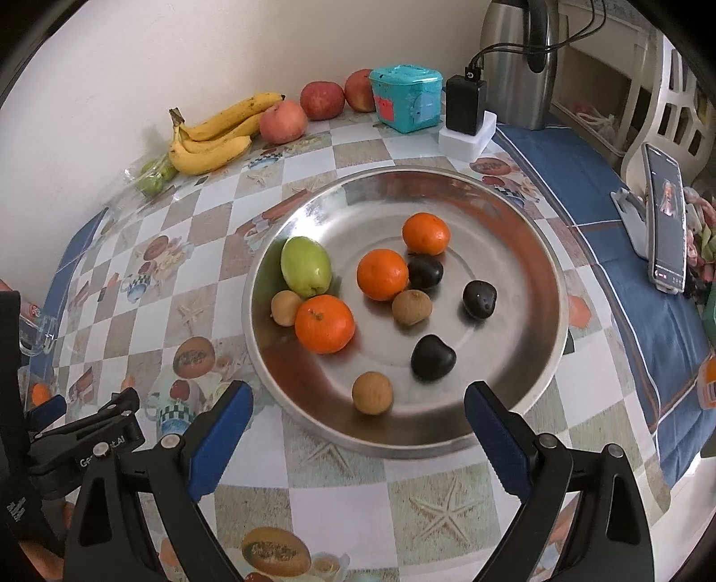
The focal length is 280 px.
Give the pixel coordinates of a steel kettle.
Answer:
[521, 57]

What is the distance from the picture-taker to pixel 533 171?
0.819ft

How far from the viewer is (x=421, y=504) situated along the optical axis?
0.445 feet

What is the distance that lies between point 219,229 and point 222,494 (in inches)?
10.56

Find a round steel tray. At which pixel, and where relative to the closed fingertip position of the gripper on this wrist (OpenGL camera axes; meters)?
[550, 287], offset (0.135, 0.051, -0.029)

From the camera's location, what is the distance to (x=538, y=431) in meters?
0.142

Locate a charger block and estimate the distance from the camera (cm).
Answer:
(466, 121), 23.4 cm

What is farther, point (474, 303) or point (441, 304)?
point (441, 304)

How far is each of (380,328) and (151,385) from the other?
8.83 inches

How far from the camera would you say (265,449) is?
0.551 feet

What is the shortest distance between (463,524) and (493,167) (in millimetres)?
342

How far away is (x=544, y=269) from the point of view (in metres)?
0.166

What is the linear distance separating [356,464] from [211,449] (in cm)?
11.2

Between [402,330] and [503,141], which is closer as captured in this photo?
[402,330]

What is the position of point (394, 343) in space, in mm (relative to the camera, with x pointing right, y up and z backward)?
(26, -24, -190)

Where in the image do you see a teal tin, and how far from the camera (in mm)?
(404,96), 259 mm

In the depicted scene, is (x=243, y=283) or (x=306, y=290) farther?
(x=243, y=283)

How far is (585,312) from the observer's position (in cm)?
16.9

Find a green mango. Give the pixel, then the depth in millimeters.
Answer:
(305, 266), 192 millimeters

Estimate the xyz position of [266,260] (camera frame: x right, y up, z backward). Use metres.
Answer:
(-0.071, 0.037, -0.207)

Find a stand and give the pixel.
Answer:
(631, 221)

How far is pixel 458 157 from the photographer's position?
0.272 metres

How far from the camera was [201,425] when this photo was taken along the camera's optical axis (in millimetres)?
75
